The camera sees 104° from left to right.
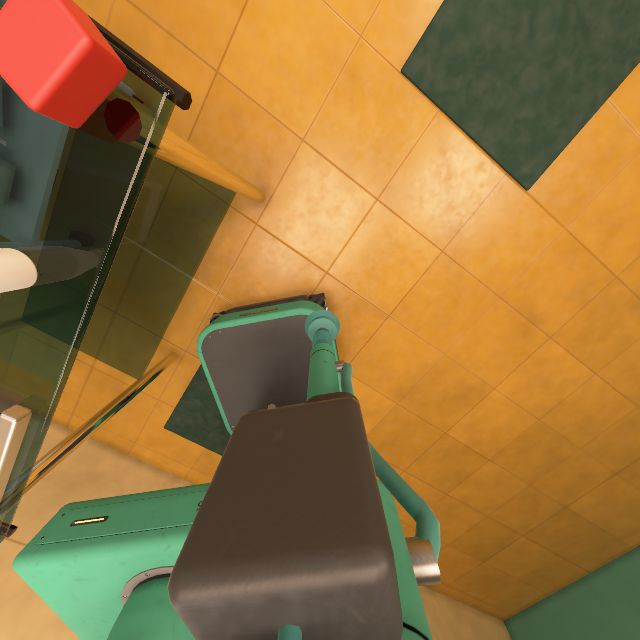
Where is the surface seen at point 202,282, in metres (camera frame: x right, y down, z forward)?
(-0.504, -0.161, 1.064)

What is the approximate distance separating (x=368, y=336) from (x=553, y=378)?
3.106 ft

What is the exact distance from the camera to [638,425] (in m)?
1.311

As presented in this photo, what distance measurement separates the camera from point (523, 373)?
120.8 cm

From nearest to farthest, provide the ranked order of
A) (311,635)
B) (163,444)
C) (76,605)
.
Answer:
1. (311,635)
2. (76,605)
3. (163,444)

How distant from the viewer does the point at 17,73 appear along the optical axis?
22.2cm

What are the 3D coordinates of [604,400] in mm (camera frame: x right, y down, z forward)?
(1442, 408, 1259)

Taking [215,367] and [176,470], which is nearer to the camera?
[215,367]

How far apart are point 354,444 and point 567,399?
177.8 centimetres

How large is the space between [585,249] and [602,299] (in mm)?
258

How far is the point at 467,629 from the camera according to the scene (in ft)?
5.734

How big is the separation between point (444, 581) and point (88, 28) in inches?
113.84

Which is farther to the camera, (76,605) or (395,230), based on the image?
(395,230)

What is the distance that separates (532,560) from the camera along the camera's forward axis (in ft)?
5.608

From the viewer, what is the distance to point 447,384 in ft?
4.041

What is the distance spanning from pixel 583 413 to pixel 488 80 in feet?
5.188

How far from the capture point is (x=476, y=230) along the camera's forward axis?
98.8cm

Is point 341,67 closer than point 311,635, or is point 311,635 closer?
point 311,635

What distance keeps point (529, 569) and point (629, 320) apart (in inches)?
73.35

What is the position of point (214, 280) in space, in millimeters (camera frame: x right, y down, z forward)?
(-451, -169, 1061)

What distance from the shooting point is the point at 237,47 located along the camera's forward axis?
0.803 meters

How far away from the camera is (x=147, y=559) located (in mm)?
301

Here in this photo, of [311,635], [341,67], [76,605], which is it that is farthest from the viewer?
[341,67]
